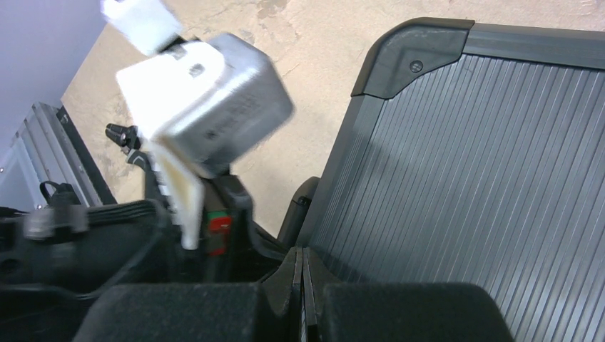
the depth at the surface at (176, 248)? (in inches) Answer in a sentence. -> The camera's distance to the surface at (176, 248) comes out to 4.7 in.
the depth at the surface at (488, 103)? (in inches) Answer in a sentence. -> From the look of it, the surface at (488, 103) is 5.2 in from the camera.
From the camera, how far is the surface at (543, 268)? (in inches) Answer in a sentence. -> The camera's distance to the surface at (543, 268) comes out to 4.5 in.
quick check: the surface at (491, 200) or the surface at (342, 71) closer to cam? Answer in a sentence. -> Depth-wise, of the surface at (491, 200) and the surface at (342, 71), the nearer is the surface at (491, 200).
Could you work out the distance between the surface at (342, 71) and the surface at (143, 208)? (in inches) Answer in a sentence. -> Measured in 3D, the distance from the surface at (342, 71) to the surface at (143, 208) is 8.2 in.
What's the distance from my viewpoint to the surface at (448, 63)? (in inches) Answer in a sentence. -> Relative to the camera, the surface at (448, 63) sits at a depth of 5.6 in.
